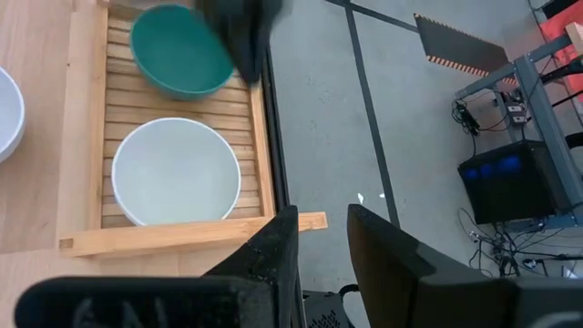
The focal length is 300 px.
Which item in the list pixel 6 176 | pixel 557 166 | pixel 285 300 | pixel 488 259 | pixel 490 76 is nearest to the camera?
pixel 285 300

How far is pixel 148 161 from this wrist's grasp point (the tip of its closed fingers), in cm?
33.1

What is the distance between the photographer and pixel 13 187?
0.349m

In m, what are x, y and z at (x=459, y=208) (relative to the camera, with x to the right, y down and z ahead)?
(1.185, 0.301, 2.071)

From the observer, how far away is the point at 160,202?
1.232ft

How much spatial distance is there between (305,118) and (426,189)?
0.976m

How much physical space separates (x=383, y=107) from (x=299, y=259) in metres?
1.205

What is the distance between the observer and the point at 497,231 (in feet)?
7.052

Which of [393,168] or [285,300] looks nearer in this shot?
[285,300]

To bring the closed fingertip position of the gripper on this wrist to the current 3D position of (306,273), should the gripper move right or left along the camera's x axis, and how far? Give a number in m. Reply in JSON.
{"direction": "right", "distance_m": 0.055}

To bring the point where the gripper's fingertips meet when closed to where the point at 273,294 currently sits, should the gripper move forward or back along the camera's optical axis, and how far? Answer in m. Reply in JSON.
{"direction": "back", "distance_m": 0.054}

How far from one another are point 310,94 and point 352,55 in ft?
1.780

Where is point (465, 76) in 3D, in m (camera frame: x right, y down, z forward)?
(1.587, -0.813, 2.667)

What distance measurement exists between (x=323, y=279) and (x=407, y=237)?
1446 mm

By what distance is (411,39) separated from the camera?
242.6cm

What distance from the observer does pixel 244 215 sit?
0.467m

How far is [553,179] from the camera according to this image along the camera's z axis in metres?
1.787

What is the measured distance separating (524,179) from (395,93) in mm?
988

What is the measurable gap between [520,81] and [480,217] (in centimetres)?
101.0

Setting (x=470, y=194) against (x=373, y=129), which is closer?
(x=373, y=129)

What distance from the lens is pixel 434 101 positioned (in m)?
2.321

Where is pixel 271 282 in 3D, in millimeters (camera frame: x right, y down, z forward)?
(-4, 22, 56)

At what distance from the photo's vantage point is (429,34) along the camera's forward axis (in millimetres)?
2582

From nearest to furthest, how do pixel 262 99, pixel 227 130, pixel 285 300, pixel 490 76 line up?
pixel 285 300, pixel 227 130, pixel 262 99, pixel 490 76

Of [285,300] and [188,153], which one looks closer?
[285,300]

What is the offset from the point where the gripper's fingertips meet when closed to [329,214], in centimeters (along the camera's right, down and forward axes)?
(18.3, 23.9, 144.3)

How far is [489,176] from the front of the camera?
79.67 inches
